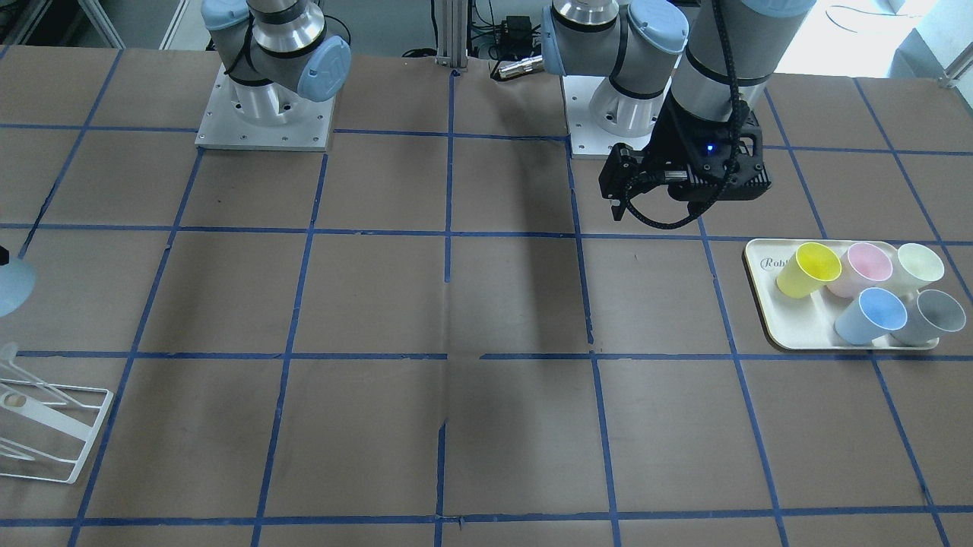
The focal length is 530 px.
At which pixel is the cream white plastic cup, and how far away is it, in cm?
(914, 267), 92.1 cm
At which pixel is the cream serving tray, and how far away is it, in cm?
(808, 322), 90.7 cm
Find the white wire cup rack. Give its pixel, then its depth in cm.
(46, 433), 76.1 cm
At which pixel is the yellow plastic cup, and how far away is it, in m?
(812, 265), 0.921 m
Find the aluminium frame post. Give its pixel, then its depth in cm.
(452, 15), 109.3 cm
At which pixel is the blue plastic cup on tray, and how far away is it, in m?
(874, 312), 0.873 m
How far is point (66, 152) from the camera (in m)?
1.03
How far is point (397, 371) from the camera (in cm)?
83.4
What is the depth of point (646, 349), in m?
0.87
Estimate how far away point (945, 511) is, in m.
0.77
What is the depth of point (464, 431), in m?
0.80
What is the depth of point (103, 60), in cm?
115.4
